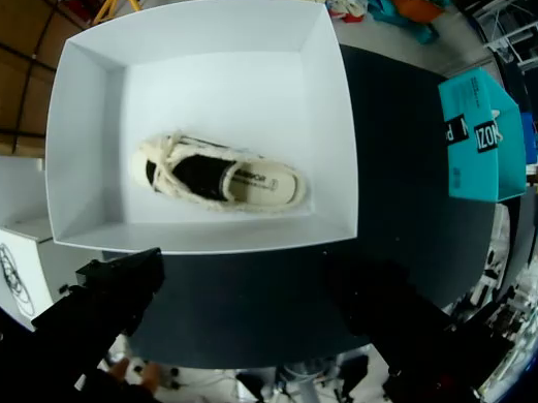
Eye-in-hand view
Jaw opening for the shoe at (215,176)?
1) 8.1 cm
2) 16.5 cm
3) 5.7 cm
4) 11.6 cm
1
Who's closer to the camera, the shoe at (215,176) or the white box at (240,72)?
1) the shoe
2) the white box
1
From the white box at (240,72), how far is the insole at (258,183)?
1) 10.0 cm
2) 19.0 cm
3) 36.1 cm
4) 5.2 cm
2
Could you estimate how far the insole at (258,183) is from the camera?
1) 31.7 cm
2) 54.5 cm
1
